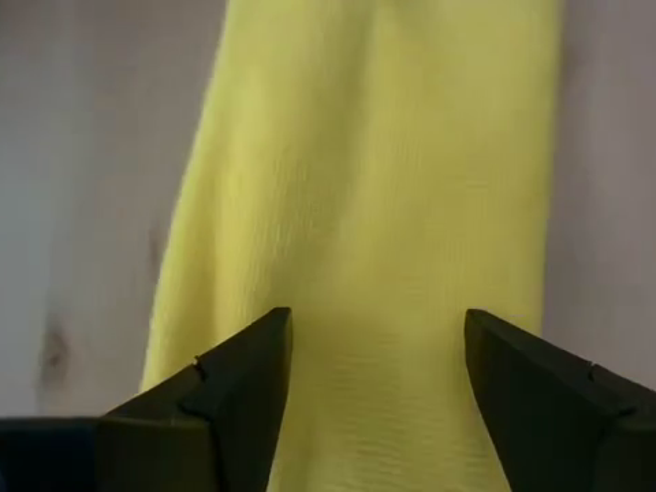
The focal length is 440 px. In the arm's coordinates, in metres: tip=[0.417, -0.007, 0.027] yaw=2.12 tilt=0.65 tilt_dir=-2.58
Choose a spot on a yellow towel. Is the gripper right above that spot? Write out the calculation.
Yellow towel: at (360, 213)
Spot straight below the gripper: (377, 331)
Gap right in the image ≈ -0.005 m
Gap up in the image ≈ 0.032 m
Image right, in the arm's axes = (cos(yaw), sin(yaw)) = (cos(2.12), sin(2.12)) = (-0.522, 0.853)
Image up, in the arm's axes = (-sin(yaw), cos(yaw)) = (-0.853, -0.522)
Move = gap right * image right + gap up * image up = -0.005 * (-0.522, 0.853) + 0.032 * (-0.853, -0.522) = (-0.025, -0.021) m
New position = tip + move = (0.417, -0.007) + (-0.025, -0.021) = (0.392, -0.028) m
Length of the move = sqrt((-0.025)^2 + (-0.021)^2) = 0.033 m
Lined up (within 0.02 m)? 0.033 >= 0.02, so no
